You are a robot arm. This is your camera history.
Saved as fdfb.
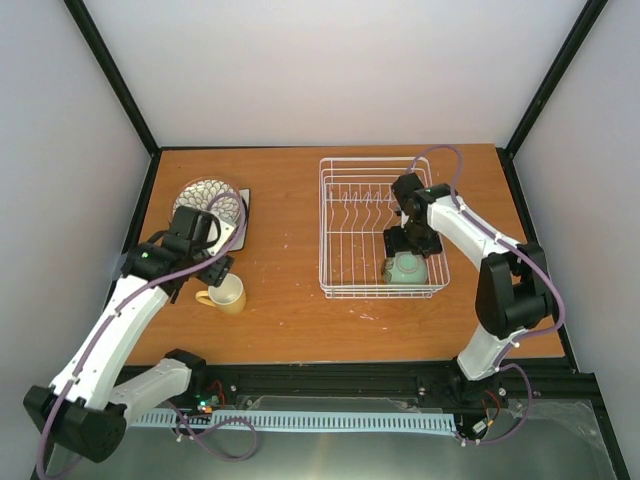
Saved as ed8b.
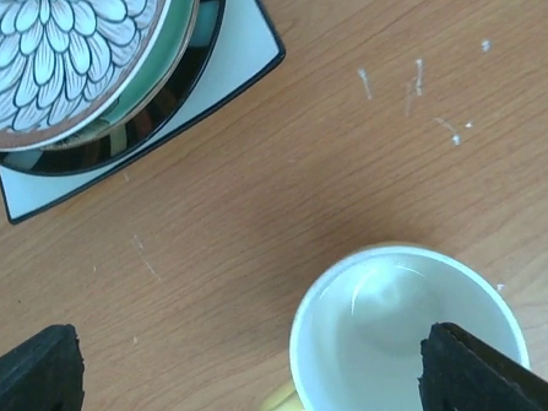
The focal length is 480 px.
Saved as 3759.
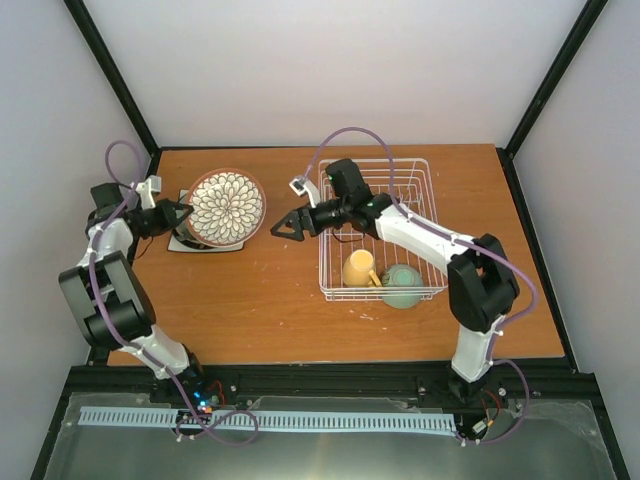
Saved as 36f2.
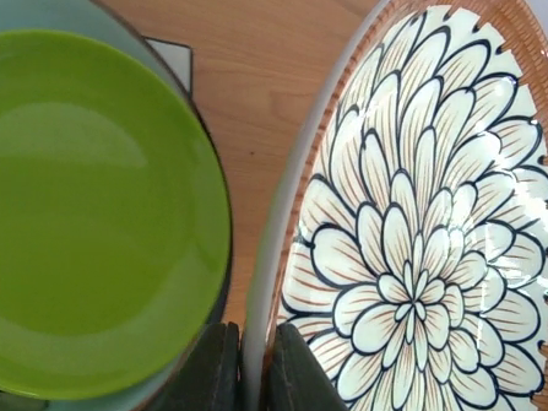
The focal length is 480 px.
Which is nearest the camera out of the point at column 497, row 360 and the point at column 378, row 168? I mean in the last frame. point at column 378, row 168
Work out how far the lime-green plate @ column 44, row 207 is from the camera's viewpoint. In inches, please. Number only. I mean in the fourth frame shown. 7.8
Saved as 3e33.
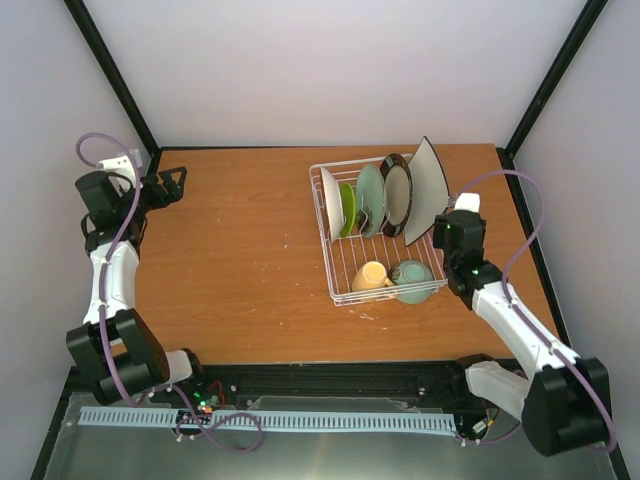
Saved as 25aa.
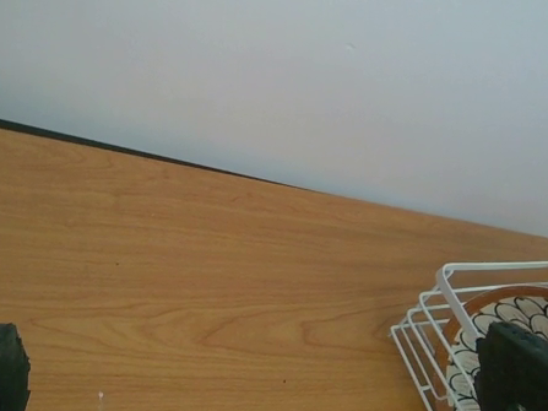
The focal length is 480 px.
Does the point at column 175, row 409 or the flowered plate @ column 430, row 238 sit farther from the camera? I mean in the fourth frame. flowered plate @ column 430, row 238
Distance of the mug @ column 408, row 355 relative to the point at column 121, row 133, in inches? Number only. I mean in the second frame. 8.0
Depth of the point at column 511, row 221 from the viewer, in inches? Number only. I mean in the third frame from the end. 8.5
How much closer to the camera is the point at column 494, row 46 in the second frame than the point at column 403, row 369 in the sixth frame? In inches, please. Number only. 9.6
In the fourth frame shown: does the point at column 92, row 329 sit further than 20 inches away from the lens No.
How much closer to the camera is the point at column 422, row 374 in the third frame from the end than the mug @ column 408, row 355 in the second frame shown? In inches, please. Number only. 3.3
